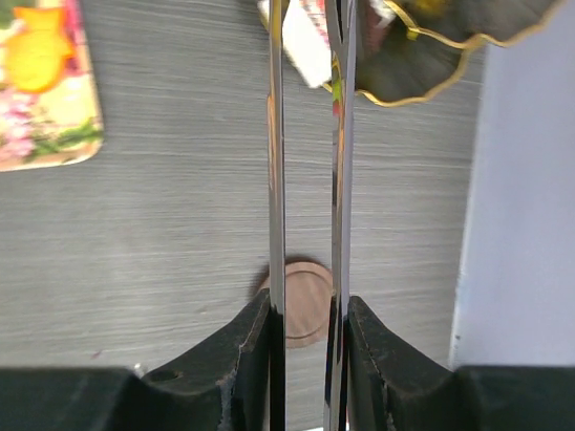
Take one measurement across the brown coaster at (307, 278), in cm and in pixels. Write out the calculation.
True span ≈ 8.5 cm
Edges: (309, 262), (309, 344)
Span in pixels = 344 - 262 = 82 px
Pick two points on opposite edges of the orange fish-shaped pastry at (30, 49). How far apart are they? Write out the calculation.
True span ≈ 4.3 cm
Edges: (7, 49), (73, 51)
Span in pixels = √((73 - 7)² + (51 - 49)²) = 66 px
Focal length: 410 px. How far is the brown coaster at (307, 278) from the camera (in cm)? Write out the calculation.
Distance = focal length × true span / span in pixels = 410 × 8.5 / 82 = 42.5 cm
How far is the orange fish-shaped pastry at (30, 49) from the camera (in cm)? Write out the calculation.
Distance = focal length × true span / span in pixels = 410 × 4.3 / 66 = 26.7 cm
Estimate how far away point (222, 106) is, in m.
0.350
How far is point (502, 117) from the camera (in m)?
0.478
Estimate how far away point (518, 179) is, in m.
0.466
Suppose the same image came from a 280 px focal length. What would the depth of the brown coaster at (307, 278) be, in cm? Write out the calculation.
Distance = focal length × true span / span in pixels = 280 × 8.5 / 82 = 29.0 cm
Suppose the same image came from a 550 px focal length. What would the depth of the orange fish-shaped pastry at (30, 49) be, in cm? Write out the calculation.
Distance = focal length × true span / span in pixels = 550 × 4.3 / 66 = 35.8 cm
